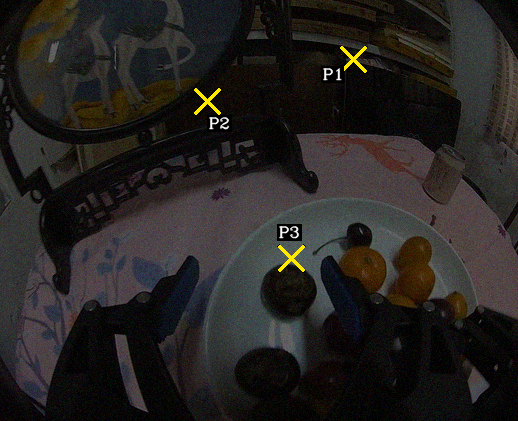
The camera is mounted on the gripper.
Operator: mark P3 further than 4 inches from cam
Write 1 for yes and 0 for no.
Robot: 1
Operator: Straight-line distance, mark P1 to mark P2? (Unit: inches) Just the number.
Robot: 31.0
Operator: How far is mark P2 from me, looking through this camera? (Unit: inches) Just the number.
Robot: 32.8
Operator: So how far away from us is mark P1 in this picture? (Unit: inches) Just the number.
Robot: 29.3
